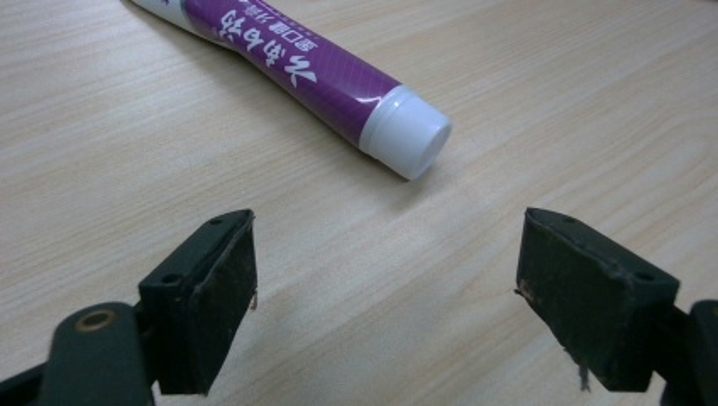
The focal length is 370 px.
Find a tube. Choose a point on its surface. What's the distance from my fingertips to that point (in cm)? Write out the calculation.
Where the fingertips would meet: pixel (390, 227), depth ~ 11.4 cm
Tube: pixel (368, 105), depth ~ 13.1 cm
Forward = object depth - fingertip depth = 13.1 - 11.4 = 1.7 cm
Right of the fingertips ~ -0.6 cm
Down from the fingertips ~ -4.2 cm
Total distance = sqrt(forward**2 + right**2 + down**2) = sqrt(1.7**2 + (-0.6)**2 + (-4.2)**2) = 4.6 cm
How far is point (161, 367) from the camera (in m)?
0.064
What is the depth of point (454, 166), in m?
0.154
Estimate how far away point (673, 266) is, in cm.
13.7
